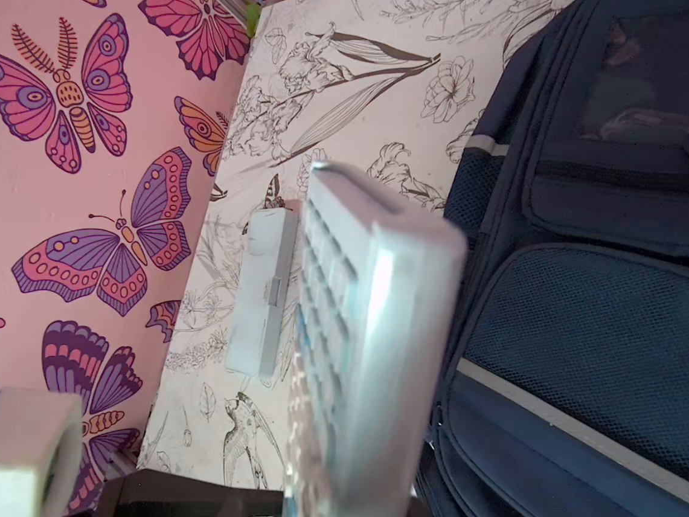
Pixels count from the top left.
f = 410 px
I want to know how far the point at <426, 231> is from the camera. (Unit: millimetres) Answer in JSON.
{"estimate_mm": 67}
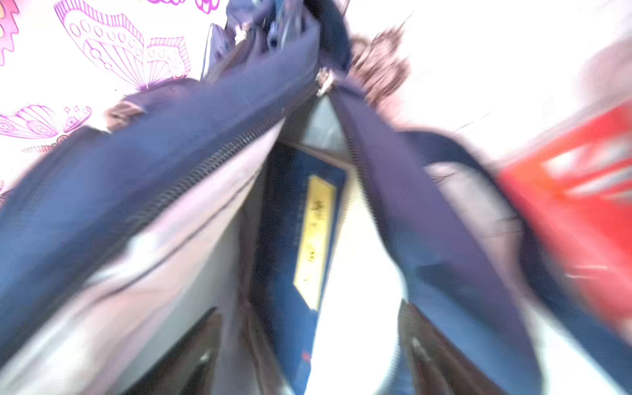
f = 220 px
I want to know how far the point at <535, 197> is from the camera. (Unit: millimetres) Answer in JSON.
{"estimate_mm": 118}
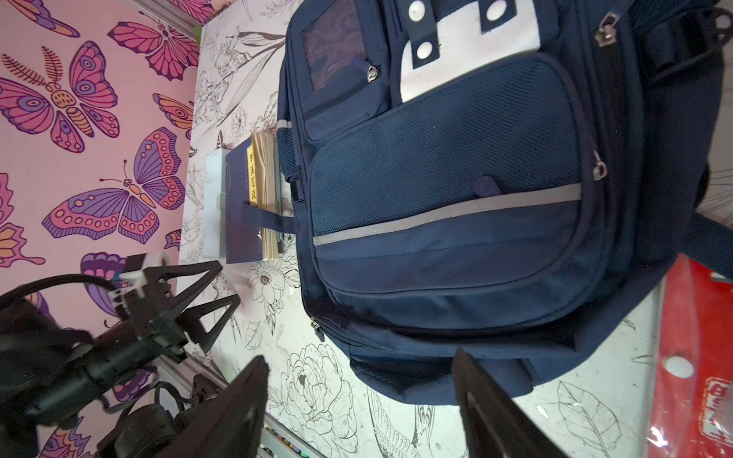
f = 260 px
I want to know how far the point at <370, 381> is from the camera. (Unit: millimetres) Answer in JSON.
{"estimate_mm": 230}
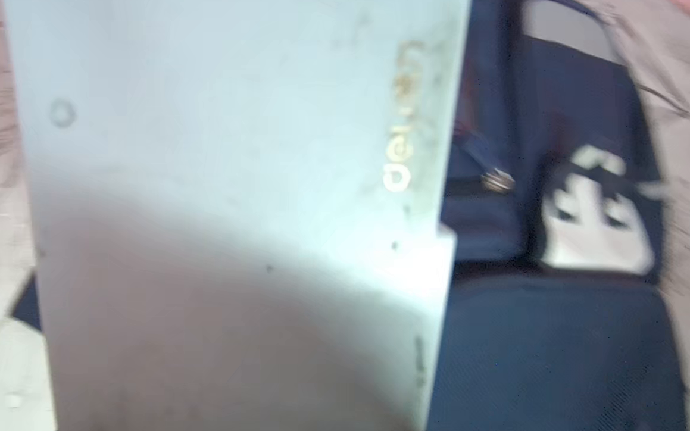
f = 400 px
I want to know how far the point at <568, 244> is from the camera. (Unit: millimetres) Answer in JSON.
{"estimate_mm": 303}
